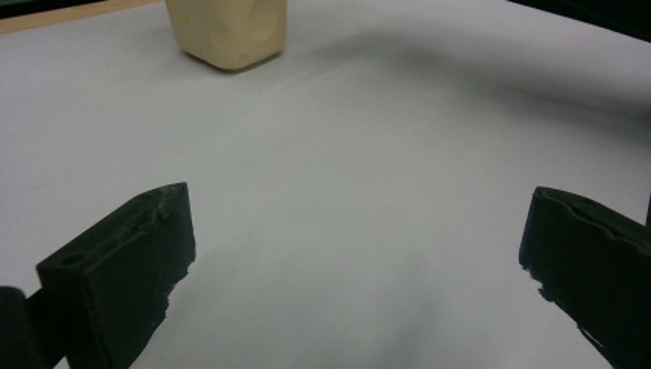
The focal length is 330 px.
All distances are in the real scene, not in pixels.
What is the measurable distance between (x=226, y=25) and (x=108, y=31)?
0.16m

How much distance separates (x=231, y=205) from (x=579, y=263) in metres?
0.16

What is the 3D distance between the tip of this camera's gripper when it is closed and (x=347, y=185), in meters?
0.10

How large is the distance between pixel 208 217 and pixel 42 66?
0.22 metres

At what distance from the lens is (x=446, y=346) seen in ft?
0.48

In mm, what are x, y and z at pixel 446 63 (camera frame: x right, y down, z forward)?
(124, -124, 341)

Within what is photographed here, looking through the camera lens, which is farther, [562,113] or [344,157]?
[562,113]

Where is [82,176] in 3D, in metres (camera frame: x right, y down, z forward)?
(-0.143, -0.005, 0.194)

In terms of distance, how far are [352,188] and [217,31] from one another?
0.17m

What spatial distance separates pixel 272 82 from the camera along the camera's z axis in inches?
11.25

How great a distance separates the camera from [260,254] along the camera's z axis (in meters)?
0.17

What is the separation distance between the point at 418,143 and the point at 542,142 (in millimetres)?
104

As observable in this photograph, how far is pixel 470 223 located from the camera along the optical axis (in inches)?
7.73

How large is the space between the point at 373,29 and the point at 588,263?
37.3 centimetres

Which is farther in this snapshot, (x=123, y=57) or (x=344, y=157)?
(x=123, y=57)

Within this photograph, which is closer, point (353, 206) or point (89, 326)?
point (89, 326)

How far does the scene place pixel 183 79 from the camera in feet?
0.91

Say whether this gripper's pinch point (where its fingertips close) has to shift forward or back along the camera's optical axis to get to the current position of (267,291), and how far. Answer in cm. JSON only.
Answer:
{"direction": "forward", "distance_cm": 4.3}

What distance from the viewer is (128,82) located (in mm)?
267

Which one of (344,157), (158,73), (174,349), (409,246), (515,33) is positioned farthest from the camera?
(515,33)

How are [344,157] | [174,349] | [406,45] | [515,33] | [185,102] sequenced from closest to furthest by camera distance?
[174,349] → [344,157] → [185,102] → [406,45] → [515,33]

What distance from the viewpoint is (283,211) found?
0.19m

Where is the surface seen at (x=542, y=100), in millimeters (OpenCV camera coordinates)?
(201, -78, 307)

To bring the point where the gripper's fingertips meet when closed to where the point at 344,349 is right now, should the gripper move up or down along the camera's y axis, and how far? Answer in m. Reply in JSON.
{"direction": "down", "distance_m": 0.063}

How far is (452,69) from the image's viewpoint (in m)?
0.33

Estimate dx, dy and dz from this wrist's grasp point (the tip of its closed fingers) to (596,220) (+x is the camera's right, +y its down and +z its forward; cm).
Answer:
(4.6, 0.0, -4.6)

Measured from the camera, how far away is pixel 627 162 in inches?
9.95
